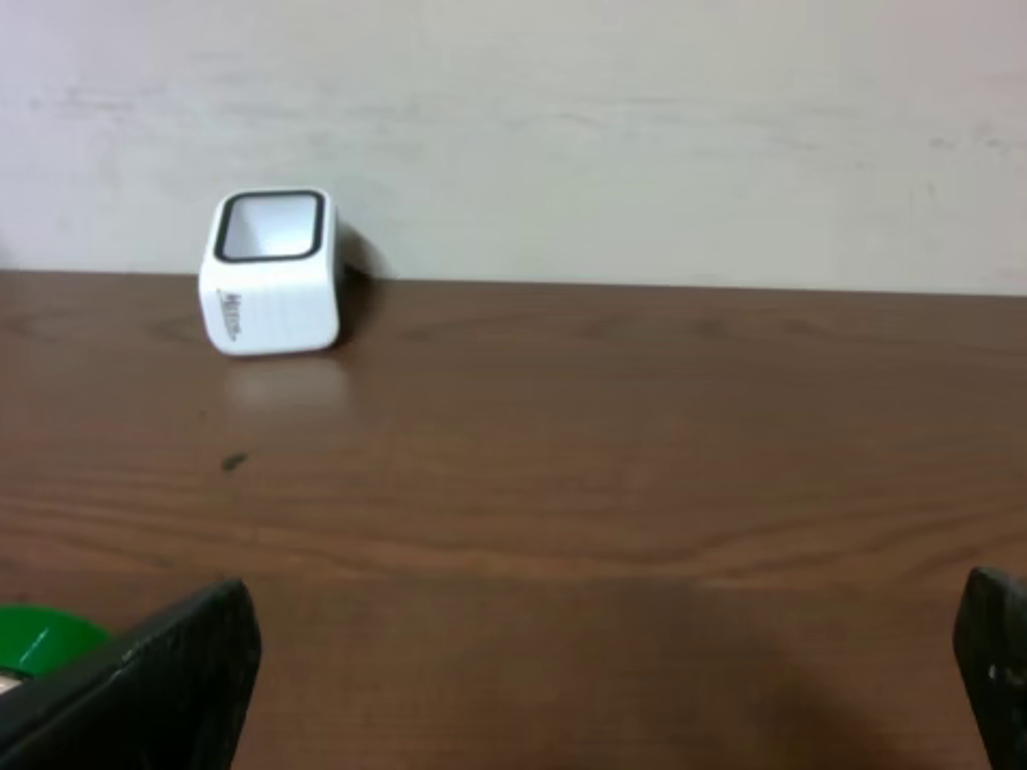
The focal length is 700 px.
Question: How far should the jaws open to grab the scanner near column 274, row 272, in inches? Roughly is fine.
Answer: Roughly 3 inches

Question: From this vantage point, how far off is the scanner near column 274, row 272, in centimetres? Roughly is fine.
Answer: Roughly 47 centimetres

